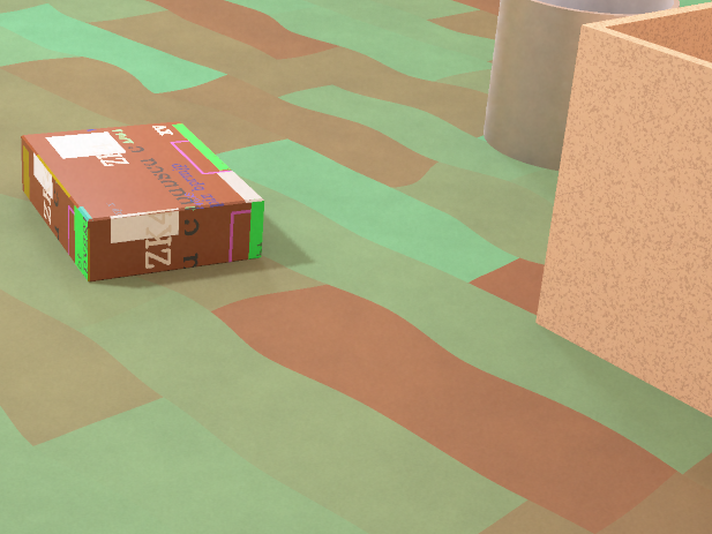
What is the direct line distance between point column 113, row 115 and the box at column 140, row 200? 0.176m.
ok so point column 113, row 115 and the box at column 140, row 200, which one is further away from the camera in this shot Point column 113, row 115.
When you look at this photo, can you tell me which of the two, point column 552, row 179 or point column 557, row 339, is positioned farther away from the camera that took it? Point column 552, row 179.
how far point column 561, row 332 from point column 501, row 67 0.213m.
